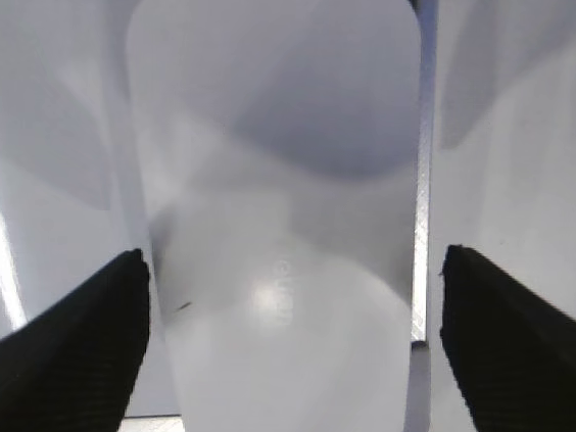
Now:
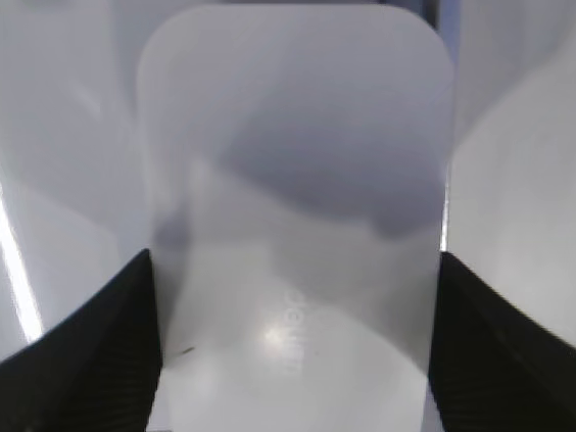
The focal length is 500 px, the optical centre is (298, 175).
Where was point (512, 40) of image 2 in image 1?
[493, 17]
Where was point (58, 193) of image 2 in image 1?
[43, 172]
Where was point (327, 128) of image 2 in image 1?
[309, 92]
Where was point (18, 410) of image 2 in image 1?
on the gripper
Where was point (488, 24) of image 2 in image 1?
[470, 1]
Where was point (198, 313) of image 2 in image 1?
[181, 283]
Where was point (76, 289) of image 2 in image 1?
[60, 272]
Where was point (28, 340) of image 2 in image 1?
[11, 326]
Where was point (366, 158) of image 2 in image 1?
[347, 123]
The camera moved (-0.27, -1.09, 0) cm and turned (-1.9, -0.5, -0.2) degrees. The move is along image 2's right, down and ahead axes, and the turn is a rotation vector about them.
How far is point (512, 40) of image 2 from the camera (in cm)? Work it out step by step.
Same point in image 1: (493, 17)
Lens distortion: small
With the camera's turn undone = (493, 17) rotated by (1.9, 0.5, 0.2) degrees = (501, -1)
Shift in y = -1 - 40 = -41 px
Pixels from centre = -1 - 175 = -176 px
Depth = (focal length * move down - pixels from centre * move ahead) / shift = (500 * (-1.09) - (-176) * 0) / (-41) = (-545 - 0) / (-41) = -545 / (-41) = 13.3 cm
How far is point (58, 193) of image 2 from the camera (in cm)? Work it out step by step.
Same point in image 1: (43, 172)
Lens distortion: small
With the camera's turn undone = (43, 172) rotated by (1.9, 0.5, 0.2) degrees = (48, 155)
Shift in y = 155 - 193 = -38 px
Pixels from centre = 155 - 175 = -20 px
Depth = (focal length * move down - pixels from centre * move ahead) / shift = (500 * (-1.09) - (-20) * 0) / (-38) = (-545 - 0) / (-38) = -545 / (-38) = 14.3 cm
